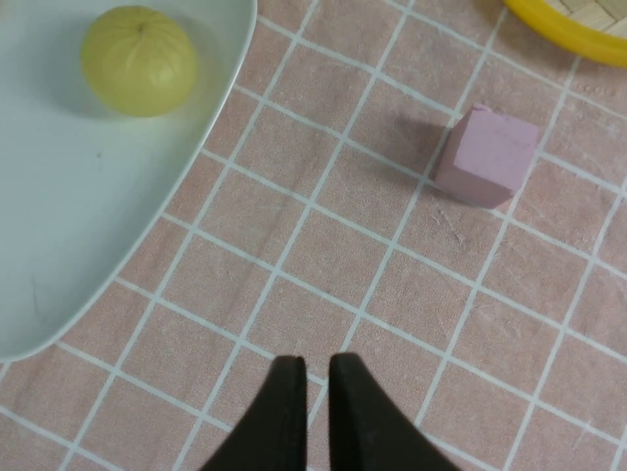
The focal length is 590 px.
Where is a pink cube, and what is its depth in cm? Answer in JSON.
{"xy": [488, 156], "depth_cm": 28.8}
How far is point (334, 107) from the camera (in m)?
0.326
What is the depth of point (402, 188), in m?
0.321
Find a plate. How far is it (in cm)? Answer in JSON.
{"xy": [20, 182], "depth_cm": 31.1}
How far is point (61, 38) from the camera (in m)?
0.324
